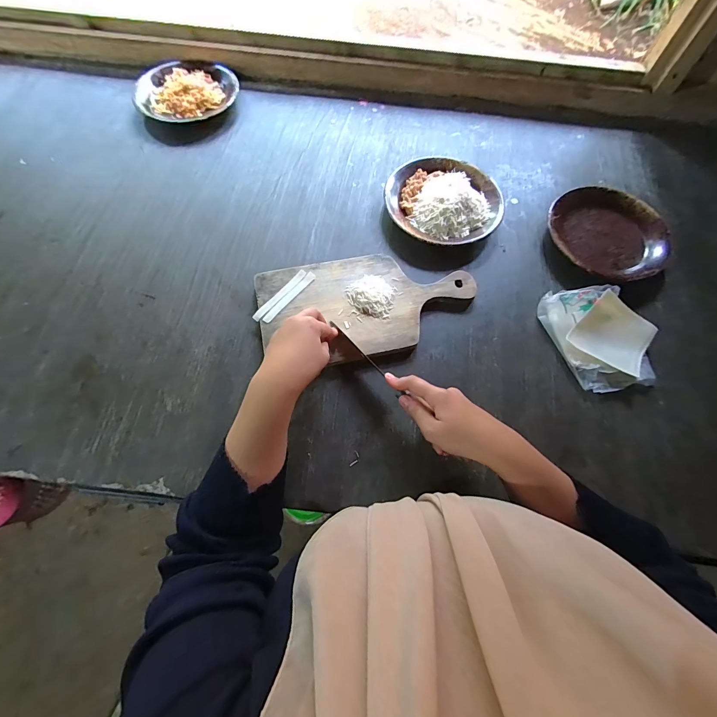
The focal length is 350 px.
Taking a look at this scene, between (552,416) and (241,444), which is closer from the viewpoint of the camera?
(241,444)

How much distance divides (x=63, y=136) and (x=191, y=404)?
59.9 cm

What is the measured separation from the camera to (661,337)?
495mm

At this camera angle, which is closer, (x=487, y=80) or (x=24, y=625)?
(x=487, y=80)

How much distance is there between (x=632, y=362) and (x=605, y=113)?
1.804 ft

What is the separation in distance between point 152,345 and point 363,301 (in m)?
0.30

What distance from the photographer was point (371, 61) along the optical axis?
2.242 feet

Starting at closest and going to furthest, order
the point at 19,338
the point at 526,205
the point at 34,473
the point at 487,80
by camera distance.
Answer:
the point at 34,473 → the point at 19,338 → the point at 526,205 → the point at 487,80

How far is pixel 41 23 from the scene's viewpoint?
2.250 feet

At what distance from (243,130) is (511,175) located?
0.50 m

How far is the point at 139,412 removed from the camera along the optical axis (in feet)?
1.43

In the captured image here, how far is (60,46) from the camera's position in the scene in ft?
2.30

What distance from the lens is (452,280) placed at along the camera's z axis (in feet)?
1.69

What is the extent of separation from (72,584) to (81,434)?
118.1 centimetres

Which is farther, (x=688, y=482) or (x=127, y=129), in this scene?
(x=127, y=129)

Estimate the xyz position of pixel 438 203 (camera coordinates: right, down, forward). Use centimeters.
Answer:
(12.4, -24.2, 54.3)

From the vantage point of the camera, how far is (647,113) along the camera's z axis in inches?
26.92

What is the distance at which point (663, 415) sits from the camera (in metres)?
0.47

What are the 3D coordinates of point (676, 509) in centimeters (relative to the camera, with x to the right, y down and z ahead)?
(38.6, 18.4, 42.3)

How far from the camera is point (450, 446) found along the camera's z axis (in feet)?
1.19

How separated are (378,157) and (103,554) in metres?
1.51

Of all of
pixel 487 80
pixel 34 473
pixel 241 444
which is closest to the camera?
pixel 241 444

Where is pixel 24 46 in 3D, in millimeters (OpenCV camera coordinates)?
(-675, -631, 698)
